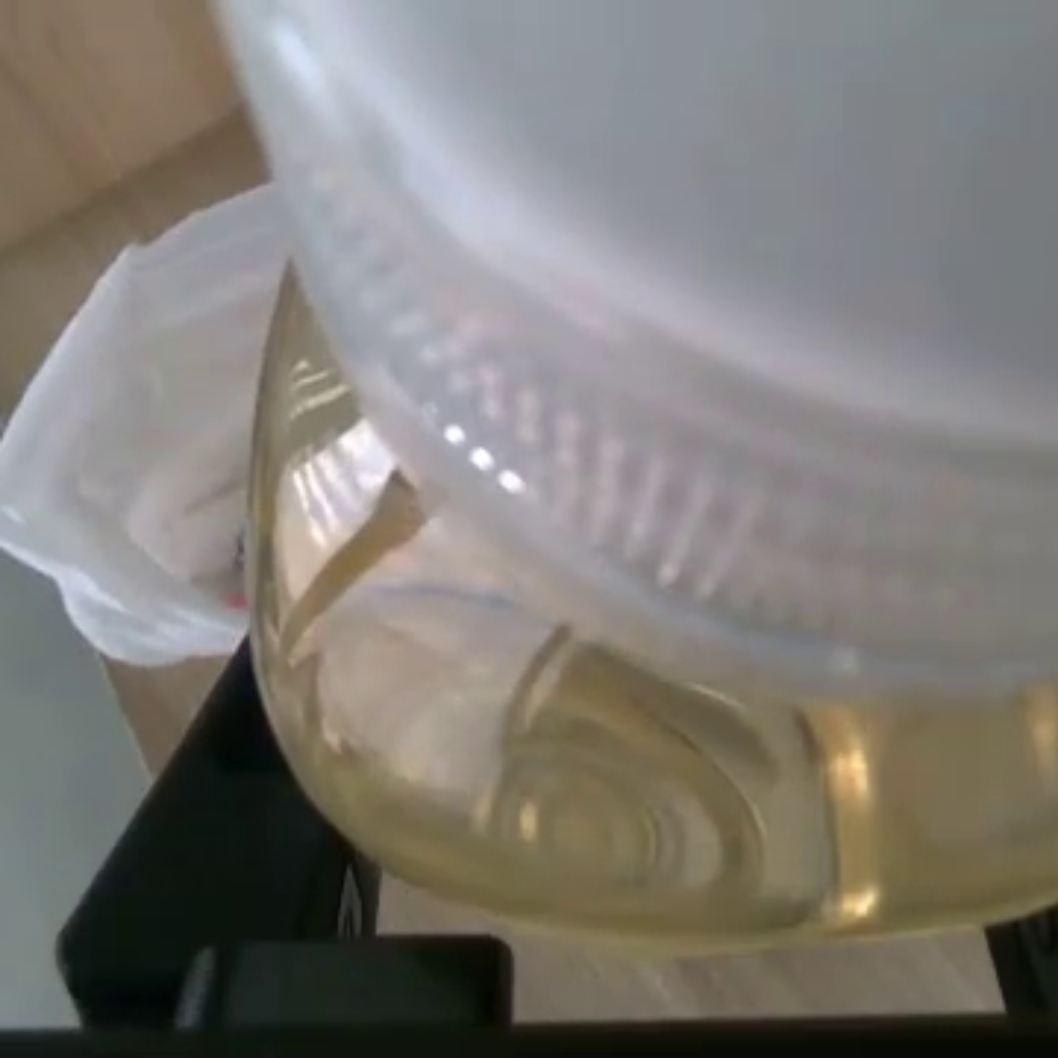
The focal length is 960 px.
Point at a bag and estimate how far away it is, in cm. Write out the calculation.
Position in the image: (113, 504)
Edges: (103, 650), (148, 244)
Apparent size = √((148 - 103)² + (650 - 244)²) = 408 px
Actual size ≈ 17.2 cm
Distance = focal length × actual size / apparent size = 960 × 17.2 / 408 = 40.5 cm
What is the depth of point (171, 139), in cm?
72.0
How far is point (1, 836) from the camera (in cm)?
125.3
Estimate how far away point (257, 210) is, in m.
0.404
